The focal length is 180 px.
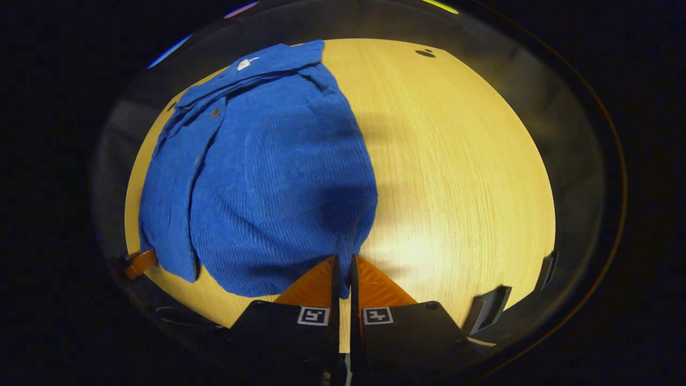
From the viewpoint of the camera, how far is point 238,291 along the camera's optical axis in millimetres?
126

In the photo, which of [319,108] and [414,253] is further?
[319,108]

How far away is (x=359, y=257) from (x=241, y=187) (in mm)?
139

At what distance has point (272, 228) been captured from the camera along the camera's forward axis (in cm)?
14.1

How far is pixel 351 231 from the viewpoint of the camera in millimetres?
145

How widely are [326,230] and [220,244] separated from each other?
0.370 ft

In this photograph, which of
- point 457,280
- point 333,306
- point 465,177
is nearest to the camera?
point 333,306

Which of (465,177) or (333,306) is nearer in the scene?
(333,306)

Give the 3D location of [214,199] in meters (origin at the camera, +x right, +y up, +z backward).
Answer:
(-0.141, -0.002, -0.148)

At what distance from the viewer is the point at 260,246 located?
5.32 inches

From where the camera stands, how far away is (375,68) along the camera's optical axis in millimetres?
224

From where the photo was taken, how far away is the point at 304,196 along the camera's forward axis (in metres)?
0.15

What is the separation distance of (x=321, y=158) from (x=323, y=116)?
6.3cm

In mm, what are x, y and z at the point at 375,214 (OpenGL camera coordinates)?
(30, -18, -156)

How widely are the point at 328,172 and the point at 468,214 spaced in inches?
6.10

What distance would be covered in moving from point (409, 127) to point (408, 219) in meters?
0.12

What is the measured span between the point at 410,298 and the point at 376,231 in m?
0.08

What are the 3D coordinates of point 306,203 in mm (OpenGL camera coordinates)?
(-33, -7, -150)

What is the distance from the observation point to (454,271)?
0.435 feet

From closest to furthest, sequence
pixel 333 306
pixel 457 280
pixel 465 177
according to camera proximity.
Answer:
pixel 333 306 < pixel 457 280 < pixel 465 177

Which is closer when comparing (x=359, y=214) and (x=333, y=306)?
(x=333, y=306)

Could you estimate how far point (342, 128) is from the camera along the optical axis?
171mm

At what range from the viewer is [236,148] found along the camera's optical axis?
0.557ft
